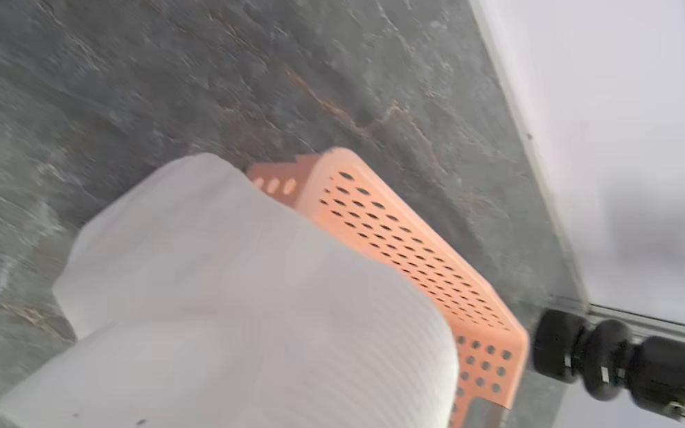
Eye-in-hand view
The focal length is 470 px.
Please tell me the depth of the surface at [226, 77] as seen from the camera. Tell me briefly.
Relative to the camera, the surface at [226, 77] sits at a depth of 10.9 inches.
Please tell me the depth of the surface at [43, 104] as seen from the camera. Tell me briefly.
Relative to the camera, the surface at [43, 104] sits at a depth of 8.6 inches.
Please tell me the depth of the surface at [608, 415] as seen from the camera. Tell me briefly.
Relative to the camera, the surface at [608, 415] sits at a depth of 27.8 inches.
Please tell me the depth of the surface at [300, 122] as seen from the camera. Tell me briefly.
Relative to the camera, the surface at [300, 122] sits at a depth of 12.4 inches.
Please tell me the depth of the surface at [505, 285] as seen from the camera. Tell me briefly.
Relative to the camera, the surface at [505, 285] sits at a depth of 21.4 inches.
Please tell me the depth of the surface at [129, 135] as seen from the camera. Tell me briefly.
Relative to the camera, the surface at [129, 135] sits at a depth of 9.6 inches.
